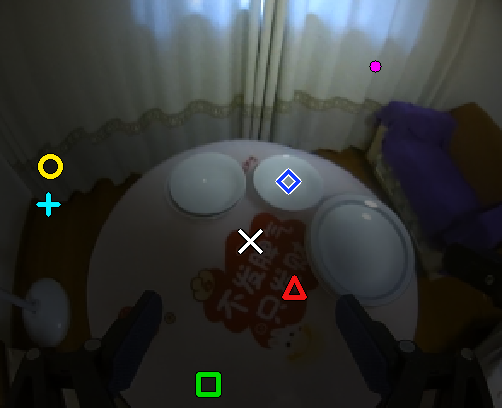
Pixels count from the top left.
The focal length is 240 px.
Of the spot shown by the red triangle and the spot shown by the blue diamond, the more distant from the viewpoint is the spot shown by the blue diamond.
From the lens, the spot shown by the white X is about 0.418 m away.
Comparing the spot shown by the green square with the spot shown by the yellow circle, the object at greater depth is the spot shown by the yellow circle.
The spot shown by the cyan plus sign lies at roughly 1.099 m from the camera.
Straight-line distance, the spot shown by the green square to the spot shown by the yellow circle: 1.256 m.
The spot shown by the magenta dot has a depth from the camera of 1.000 m.
